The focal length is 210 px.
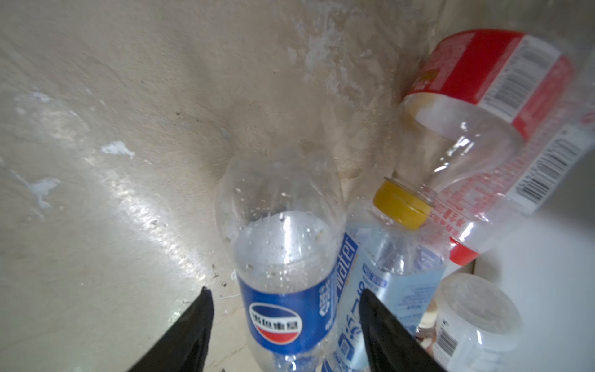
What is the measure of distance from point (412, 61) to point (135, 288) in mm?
221

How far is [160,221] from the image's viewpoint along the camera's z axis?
11.9 centimetres

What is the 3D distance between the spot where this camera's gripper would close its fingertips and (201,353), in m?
0.039

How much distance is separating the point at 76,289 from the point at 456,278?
0.307m

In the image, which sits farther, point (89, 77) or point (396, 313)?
point (396, 313)

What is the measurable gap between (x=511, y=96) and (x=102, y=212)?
0.660 feet

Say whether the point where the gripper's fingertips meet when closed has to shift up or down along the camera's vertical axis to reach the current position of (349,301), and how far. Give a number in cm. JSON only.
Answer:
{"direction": "down", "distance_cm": 2.2}

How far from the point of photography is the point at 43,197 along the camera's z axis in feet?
0.323

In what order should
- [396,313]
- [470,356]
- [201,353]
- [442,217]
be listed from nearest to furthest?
[201,353], [396,313], [442,217], [470,356]

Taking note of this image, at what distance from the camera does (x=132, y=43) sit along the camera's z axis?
0.090 metres

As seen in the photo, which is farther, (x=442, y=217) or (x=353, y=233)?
(x=442, y=217)

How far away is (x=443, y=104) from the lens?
9.9 centimetres

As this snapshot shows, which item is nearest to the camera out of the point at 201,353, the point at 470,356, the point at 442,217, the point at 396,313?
the point at 201,353

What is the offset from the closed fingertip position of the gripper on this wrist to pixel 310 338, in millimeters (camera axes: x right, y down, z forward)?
(11, 21, 5)

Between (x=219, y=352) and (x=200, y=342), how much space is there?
0.387ft

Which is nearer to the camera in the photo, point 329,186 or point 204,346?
point 204,346

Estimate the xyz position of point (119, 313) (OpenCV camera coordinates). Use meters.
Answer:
(-0.106, 0.078, 0.131)

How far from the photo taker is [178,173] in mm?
114

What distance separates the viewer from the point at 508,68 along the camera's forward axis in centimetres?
8.9

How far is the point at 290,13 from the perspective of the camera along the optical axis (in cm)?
10.4

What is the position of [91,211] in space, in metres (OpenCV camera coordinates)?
(-0.101, 0.015, 0.107)

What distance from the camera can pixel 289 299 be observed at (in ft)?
0.295

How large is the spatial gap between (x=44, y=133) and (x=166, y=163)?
48 mm

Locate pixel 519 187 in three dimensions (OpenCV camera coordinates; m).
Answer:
(0.143, 0.004, 0.128)

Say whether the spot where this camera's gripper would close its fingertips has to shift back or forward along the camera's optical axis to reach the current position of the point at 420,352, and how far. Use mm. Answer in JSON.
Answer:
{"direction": "back", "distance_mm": 34}

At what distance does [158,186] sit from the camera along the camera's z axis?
113mm

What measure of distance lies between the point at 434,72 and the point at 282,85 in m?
0.078
